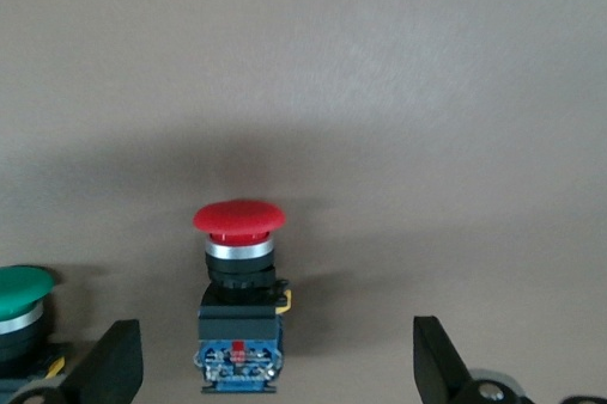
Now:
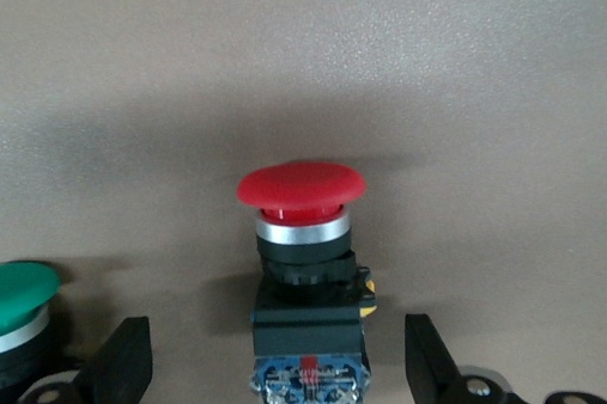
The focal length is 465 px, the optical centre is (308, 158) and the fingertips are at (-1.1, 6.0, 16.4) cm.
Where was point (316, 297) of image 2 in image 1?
[246, 298]
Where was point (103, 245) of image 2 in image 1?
[88, 256]
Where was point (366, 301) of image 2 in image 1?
[281, 302]
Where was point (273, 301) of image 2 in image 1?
[214, 300]
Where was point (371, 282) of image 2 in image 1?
[288, 290]
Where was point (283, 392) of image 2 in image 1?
[218, 368]
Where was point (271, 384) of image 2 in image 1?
[209, 362]
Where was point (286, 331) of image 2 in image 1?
[223, 322]
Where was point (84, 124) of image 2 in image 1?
[79, 163]
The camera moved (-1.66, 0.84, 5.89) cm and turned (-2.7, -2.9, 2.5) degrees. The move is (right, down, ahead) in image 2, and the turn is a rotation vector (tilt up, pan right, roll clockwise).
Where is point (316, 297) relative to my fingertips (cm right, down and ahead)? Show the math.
In image 1: (246, 298)
Lens distortion: small
With the camera's turn undone = (246, 298) rotated by (2.7, 2.9, -2.5) degrees = (276, 276)
Disparity in x = 276 - 316 = -40 px
Pixels from centre = 276 - 308 = -32 px
Depth = (focal length × move right - pixels from centre × move ahead) / disparity = (465 × (-1.66) - (-32) × 5.89) / (-40) = (-771.9 - (-188.48)) / (-40) = -583.42 / (-40) = 14.6 cm
Right of the camera = (x - centre x) × depth / focal length = (316 - 308) × 14.6 / 465 = 0.3 cm
Down from the camera = (y - centre y) × depth / focal length = (297 - 158) × 14.6 / 465 = 4.4 cm
Offset = (right, down, depth) - fingertips = (0.3, 4.4, 14.6) - (-1.1, 6.0, 16.4) = (1.4, -1.6, -1.8) cm
If I closed now, would that point be between the fingertips? maybe
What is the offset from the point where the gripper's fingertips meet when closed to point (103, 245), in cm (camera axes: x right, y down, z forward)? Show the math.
In image 1: (88, 256)
Lens distortion: small
With the camera's turn undone = (88, 256) rotated by (2.7, 2.9, -2.5) degrees = (122, 240)
Disparity in x = 122 - 103 = 19 px
Pixels from centre = 122 - 308 = -186 px
Depth = (focal length × move right - pixels from centre × move ahead) / disparity = (465 × (-1.66) - (-186) × 5.89) / 19 = (-771.9 - (-1095.54)) / 19 = 323.64 / 19 = 17.0 cm
Right of the camera = (x - centre x) × depth / focal length = (103 - 308) × 17.0 / 465 = -7.5 cm
Down from the camera = (y - centre y) × depth / focal length = (245 - 158) × 17.0 / 465 = 3.2 cm
Offset = (right, down, depth) - fingertips = (-7.5, 3.2, 17.0) - (-1.1, 6.0, 16.4) = (-6.4, -2.8, 0.6) cm
If I closed now, would that point be between the fingertips? no
